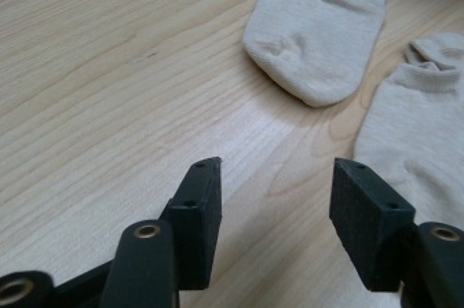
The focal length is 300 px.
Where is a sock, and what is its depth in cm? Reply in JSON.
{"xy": [309, 37], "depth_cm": 19.0}
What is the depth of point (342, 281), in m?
0.119
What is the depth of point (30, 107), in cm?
15.0
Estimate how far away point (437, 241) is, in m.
0.063
